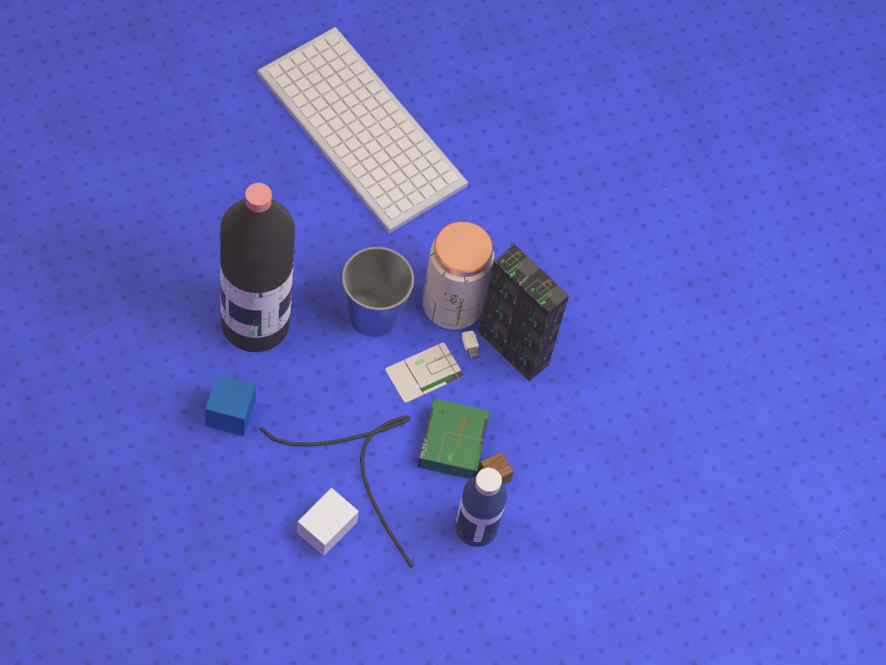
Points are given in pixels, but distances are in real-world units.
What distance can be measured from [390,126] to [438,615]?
68.4 centimetres

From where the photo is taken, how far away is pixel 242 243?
2.51m

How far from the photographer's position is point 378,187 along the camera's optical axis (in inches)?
111.66

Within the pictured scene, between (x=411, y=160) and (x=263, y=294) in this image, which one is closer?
(x=263, y=294)

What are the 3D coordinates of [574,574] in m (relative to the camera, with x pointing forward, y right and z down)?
(2.625, 0.160, 0.293)

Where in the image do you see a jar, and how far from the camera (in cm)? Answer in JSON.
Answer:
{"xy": [458, 275], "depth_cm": 264.4}

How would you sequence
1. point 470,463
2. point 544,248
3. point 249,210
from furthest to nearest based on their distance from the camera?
point 544,248 → point 470,463 → point 249,210

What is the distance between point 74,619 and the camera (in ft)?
8.34

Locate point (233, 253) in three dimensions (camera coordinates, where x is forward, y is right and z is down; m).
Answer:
(2.525, -0.245, -0.092)

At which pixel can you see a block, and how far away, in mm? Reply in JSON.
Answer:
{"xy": [328, 521], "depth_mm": 2591}

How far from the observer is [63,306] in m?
2.73

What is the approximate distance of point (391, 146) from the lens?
2868 mm

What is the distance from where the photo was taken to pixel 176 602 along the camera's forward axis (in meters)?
2.56

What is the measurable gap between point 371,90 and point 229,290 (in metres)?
0.43

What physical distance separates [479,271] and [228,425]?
1.187ft

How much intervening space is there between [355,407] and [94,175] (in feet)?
1.56

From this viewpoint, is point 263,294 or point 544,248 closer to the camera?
point 263,294

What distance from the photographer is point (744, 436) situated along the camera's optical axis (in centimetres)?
273.3

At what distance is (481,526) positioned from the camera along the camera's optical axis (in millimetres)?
2575
